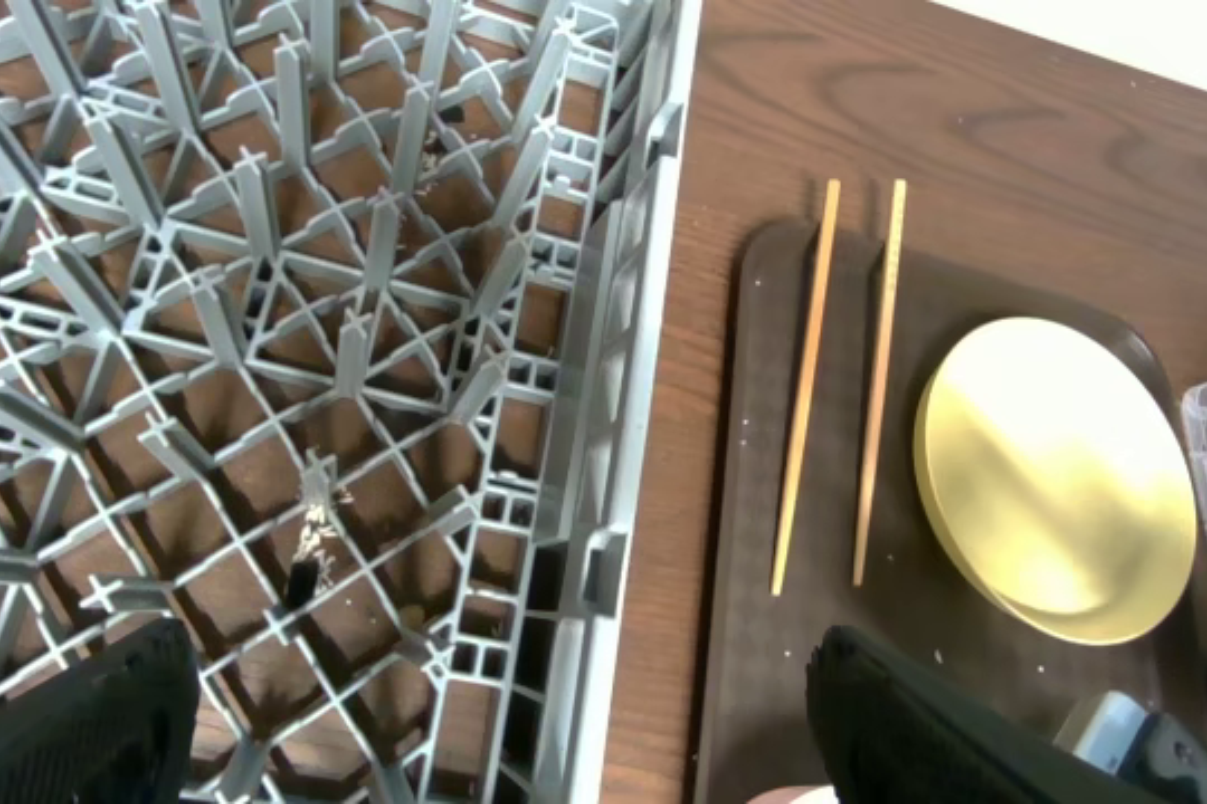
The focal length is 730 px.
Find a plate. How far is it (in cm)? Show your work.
Pixel: (1049, 456)
Endpoints: (939, 365), (1176, 602)
Span in the image = √((1176 − 939)² + (602 − 365)²) = 335 px
Actual span ≈ 18.1 cm
Depth = focal length × actual span / span in the image = 730 × 18.1 / 335 = 39.4 cm
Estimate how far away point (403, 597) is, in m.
0.323
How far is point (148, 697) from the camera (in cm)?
8.3
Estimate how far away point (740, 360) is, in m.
0.393
